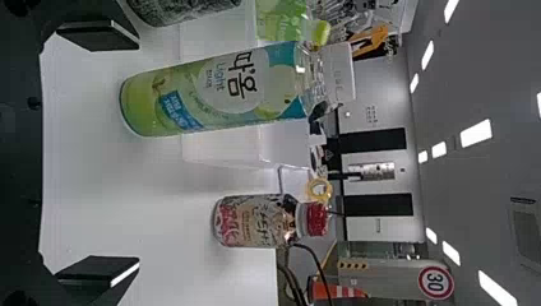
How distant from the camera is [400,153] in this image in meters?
9.785

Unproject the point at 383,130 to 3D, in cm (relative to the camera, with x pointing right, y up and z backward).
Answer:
(392.0, 76.0, -998.9)

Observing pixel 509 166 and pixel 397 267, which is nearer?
pixel 509 166

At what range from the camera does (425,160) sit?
8.515 metres

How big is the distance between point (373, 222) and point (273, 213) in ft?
34.476

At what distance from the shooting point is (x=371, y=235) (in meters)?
9.916

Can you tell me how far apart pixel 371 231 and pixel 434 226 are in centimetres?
245.7

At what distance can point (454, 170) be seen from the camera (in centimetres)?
569.1

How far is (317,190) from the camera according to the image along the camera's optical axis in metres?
1.416

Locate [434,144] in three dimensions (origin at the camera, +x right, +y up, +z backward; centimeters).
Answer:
(417.0, 18.3, -720.0)

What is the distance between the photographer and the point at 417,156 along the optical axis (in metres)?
9.599

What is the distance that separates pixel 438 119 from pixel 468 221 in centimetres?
262.6

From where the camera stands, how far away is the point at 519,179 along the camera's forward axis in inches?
128.44

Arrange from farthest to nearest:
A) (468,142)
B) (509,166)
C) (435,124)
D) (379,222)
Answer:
(379,222)
(435,124)
(468,142)
(509,166)

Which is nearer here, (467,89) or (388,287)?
(467,89)

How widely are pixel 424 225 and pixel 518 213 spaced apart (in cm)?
672.1

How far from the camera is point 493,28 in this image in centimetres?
369.7

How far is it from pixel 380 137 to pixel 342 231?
146.88 inches

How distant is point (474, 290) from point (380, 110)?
6420mm

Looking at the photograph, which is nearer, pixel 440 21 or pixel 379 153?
pixel 440 21

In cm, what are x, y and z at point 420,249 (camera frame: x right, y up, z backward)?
(496.0, -333.2, -937.9)

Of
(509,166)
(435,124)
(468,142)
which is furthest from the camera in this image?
(435,124)

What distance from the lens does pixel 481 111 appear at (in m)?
4.233
